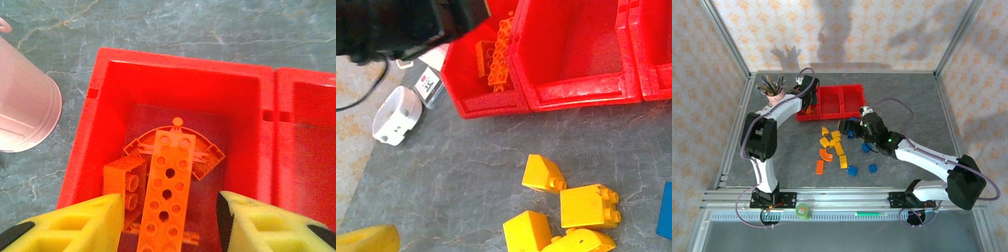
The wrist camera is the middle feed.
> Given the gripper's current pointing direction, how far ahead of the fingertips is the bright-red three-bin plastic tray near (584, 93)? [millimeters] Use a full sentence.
The axial distance from the jaws to the bright-red three-bin plastic tray near (584, 93) is 192 mm.
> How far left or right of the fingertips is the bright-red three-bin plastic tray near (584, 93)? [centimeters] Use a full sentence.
Centering the tool tip on the bright-red three-bin plastic tray near (584, 93) calls for a sideways translation of 3.9 cm right.
